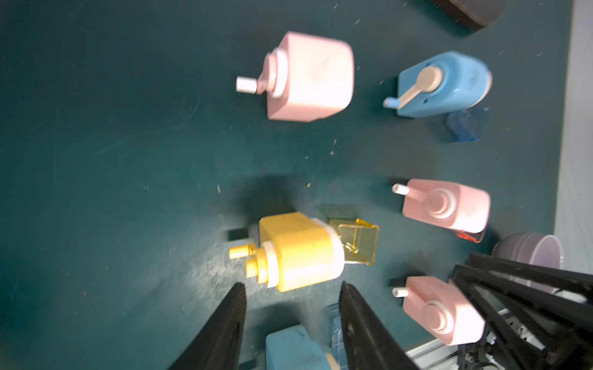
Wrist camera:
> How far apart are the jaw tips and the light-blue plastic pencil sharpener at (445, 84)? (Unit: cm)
Around 26.7 centimeters to the light-blue plastic pencil sharpener at (445, 84).
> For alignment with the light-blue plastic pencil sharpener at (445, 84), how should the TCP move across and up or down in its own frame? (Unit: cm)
To line the gripper up with the light-blue plastic pencil sharpener at (445, 84) in its own frame, it should move 17.1 centimeters to the right and 7.4 centimeters up.
